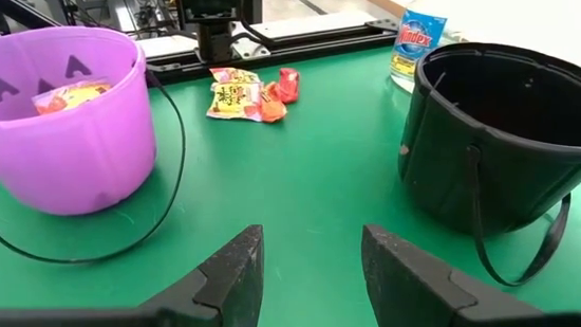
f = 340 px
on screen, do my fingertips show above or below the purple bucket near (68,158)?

Below

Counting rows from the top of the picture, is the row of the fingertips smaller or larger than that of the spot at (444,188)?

Larger

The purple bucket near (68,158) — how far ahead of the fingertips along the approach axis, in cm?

About 17.2 cm

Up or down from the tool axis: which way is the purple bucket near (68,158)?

Down

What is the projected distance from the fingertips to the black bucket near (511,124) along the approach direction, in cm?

About 28.9 cm

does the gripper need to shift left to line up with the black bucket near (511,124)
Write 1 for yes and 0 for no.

0

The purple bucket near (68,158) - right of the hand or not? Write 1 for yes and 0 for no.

0

